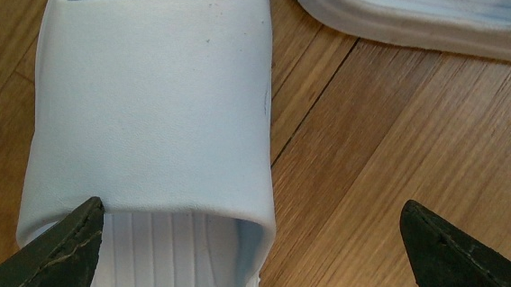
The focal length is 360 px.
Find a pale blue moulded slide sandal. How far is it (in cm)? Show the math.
Location: (153, 55)
Opposite edges: (35, 125), (269, 125)
Apparent size = 269 - 35 = 234 px
Actual size ~ 8.6 cm
Distance = focal length * actual size / apparent size = 360 * 8.6 / 234 = 13.2 cm
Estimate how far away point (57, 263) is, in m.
0.073
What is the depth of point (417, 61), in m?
0.165
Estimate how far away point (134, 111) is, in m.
0.116
